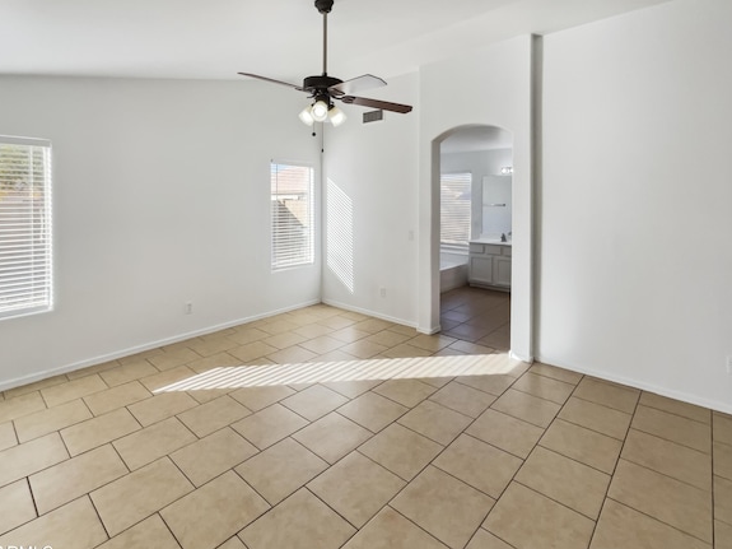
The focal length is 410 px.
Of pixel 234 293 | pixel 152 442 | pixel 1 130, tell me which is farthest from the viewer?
pixel 234 293

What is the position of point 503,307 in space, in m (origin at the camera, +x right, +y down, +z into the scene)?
(2.04, 0.49, 6.15)

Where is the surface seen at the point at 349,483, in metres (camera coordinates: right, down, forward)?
(-0.10, 1.19, 2.34)

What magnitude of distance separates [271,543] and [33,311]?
3.15m

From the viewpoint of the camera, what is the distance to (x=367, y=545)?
1911mm

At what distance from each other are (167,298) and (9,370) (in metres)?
1.47

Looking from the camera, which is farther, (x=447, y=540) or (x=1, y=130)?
(x=1, y=130)

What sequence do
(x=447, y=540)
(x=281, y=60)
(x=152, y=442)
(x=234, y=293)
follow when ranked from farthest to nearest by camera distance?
(x=234, y=293) → (x=281, y=60) → (x=152, y=442) → (x=447, y=540)

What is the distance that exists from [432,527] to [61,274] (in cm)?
373

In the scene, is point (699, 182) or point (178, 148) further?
point (178, 148)

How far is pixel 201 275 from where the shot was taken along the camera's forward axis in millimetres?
4815

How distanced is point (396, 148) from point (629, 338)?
320 centimetres

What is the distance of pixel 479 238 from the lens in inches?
327

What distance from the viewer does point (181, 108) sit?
4407 millimetres

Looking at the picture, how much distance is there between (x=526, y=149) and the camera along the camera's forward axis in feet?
12.7

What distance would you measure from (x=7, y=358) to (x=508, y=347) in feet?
15.5

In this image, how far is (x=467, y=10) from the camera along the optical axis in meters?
3.15

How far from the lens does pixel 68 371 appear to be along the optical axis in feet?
12.4

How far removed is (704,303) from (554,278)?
3.62 feet

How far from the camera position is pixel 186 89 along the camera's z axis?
442 cm

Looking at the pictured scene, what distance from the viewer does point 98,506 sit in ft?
6.99

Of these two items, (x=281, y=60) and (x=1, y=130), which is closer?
(x=1, y=130)

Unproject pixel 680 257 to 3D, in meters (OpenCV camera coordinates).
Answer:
(2.44, -0.13, 3.24)
